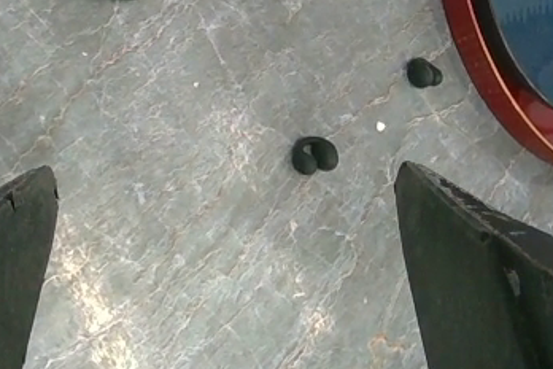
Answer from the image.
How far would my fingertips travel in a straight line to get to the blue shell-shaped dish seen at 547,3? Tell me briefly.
Approximately 44.5 centimetres.
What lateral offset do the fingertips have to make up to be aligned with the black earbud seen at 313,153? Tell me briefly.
Something like 4.9 centimetres right.
